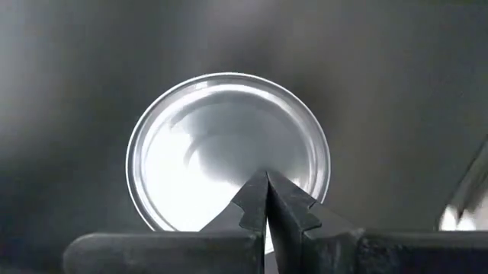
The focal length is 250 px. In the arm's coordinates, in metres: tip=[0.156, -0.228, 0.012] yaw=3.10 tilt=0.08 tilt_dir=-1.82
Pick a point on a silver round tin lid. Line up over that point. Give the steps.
Silver round tin lid: at (227, 149)
Spot straight below the gripper: (263, 159)
Offset right in the image ~ -0.019 m
Offset up in the image ~ 0.006 m
Image right, in the arm's axes = (cos(yaw), sin(yaw)) = (cos(3.10), sin(3.10)) = (-0.999, 0.042)
Image up, in the arm's axes = (-sin(yaw), cos(yaw)) = (-0.042, -0.999)
Move = offset right * image right + offset up * image up = -0.019 * (-0.999, 0.042) + 0.006 * (-0.042, -0.999) = (0.019, -0.007) m
New position = tip + move = (0.156, -0.228) + (0.019, -0.007) = (0.175, -0.235) m
Distance to move = sqrt(0.019**2 + (-0.007)**2) = 0.02025 m
Lined up before moving (within 0.02 m)? 0.02025 >= 0.02, so no
